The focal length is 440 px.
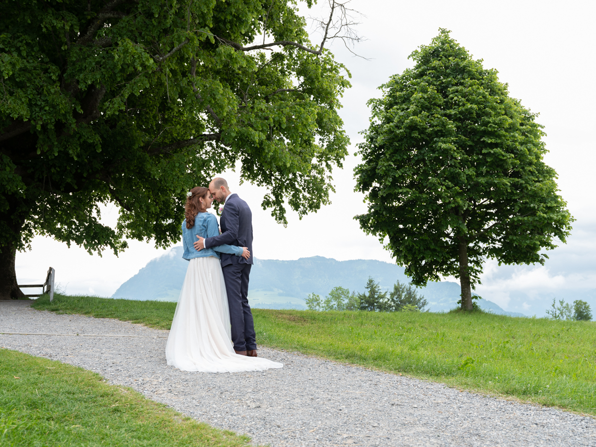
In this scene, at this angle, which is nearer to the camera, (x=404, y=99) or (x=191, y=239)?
(x=191, y=239)

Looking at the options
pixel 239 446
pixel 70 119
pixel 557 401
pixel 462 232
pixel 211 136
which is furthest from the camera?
pixel 462 232

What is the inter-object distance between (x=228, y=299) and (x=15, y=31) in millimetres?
11341

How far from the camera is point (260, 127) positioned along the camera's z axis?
1379cm

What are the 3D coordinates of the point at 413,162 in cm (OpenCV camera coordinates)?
(532, -282, 2008)

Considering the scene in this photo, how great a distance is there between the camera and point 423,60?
23.3m

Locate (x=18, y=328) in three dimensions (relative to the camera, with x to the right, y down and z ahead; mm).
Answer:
(-6841, 2572, 10680)

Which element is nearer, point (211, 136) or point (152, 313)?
point (152, 313)

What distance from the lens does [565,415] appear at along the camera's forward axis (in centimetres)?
509

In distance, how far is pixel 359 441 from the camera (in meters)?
3.86

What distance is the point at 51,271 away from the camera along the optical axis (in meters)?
16.8

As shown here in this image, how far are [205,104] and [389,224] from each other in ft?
36.1

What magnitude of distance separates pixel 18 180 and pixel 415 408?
14229mm

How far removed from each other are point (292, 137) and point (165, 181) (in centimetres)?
456

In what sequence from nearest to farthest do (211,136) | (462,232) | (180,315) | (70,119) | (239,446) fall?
(239,446) → (180,315) → (70,119) → (211,136) → (462,232)

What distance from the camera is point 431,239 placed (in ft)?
67.2

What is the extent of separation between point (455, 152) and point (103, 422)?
18.1m

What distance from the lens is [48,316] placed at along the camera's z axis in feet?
43.1

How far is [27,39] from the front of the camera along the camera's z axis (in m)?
12.5

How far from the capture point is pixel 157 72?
1349 centimetres

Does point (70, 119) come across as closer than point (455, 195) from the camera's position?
Yes

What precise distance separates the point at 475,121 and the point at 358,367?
16.8 m

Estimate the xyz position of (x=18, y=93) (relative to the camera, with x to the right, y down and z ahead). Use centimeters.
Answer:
(-768, -358, 1197)
